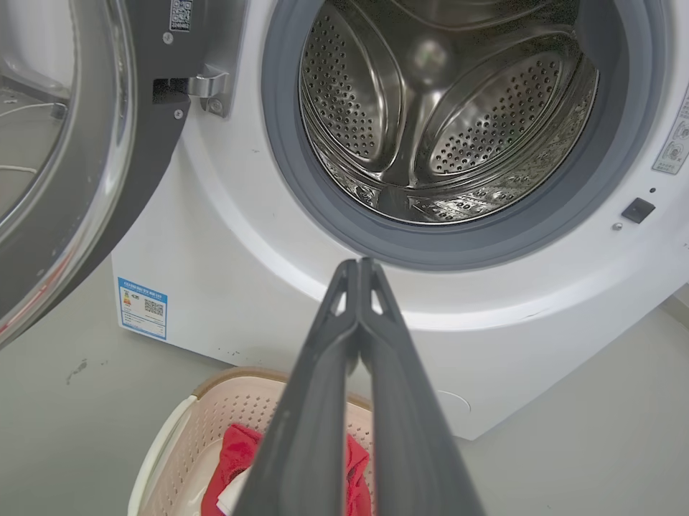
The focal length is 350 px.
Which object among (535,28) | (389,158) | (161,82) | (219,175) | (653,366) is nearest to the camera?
(161,82)

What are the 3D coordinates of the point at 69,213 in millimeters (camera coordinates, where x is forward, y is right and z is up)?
(190, -145, 24)

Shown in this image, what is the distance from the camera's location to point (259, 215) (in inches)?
15.71

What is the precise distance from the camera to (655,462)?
707 mm

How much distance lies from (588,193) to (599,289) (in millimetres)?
114

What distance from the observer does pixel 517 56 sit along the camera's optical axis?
0.586m

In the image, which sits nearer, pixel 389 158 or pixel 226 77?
pixel 226 77

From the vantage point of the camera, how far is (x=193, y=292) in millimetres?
468

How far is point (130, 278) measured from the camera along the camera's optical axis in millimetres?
470

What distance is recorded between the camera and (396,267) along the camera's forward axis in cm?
41.2

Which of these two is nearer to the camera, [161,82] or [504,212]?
[161,82]

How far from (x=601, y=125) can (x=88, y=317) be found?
731 mm

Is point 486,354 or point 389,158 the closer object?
point 486,354

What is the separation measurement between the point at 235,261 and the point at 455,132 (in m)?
0.511

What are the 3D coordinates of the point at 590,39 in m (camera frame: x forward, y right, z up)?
(0.292, 0.222, 0.199)

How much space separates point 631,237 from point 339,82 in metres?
0.552

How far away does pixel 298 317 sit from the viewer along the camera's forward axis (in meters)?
0.463

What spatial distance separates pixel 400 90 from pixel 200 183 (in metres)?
0.456

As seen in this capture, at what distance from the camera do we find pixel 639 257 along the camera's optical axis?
334mm

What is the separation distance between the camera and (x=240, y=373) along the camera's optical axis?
428 mm

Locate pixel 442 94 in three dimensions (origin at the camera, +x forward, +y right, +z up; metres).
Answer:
(0.649, 0.186, 0.311)

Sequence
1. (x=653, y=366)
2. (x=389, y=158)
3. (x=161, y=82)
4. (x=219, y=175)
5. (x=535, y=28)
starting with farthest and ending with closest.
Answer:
(x=653, y=366), (x=389, y=158), (x=535, y=28), (x=219, y=175), (x=161, y=82)

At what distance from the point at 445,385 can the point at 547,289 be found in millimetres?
206
